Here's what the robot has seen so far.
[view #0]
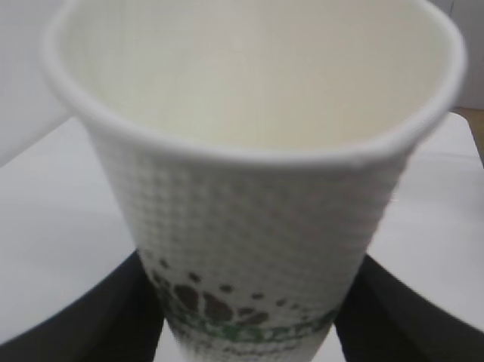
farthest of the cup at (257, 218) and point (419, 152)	point (419, 152)
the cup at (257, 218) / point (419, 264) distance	33.9 centimeters
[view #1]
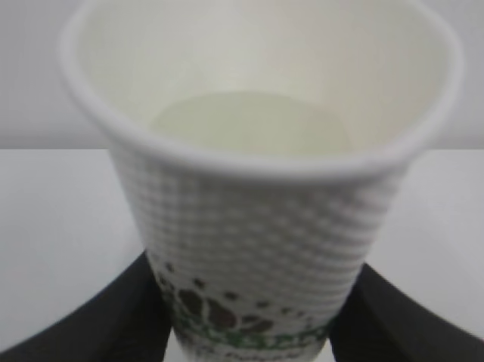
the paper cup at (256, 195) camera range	5.7 centimeters
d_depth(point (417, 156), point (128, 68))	19.2 centimeters
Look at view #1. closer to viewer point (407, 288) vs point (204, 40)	point (204, 40)
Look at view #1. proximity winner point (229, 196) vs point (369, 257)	point (229, 196)
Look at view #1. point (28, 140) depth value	30.7 centimeters
